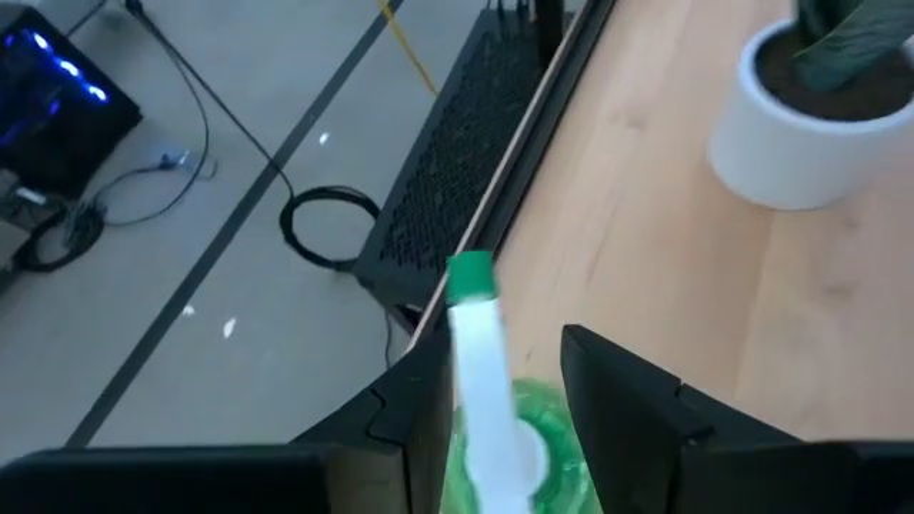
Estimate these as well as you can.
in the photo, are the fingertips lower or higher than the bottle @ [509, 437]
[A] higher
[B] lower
A

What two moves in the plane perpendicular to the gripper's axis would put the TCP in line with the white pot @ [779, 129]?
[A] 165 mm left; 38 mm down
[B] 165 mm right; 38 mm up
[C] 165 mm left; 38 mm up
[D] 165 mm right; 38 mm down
B

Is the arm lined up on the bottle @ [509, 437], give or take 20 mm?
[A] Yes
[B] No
B

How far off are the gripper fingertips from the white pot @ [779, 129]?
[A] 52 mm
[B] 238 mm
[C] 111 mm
B

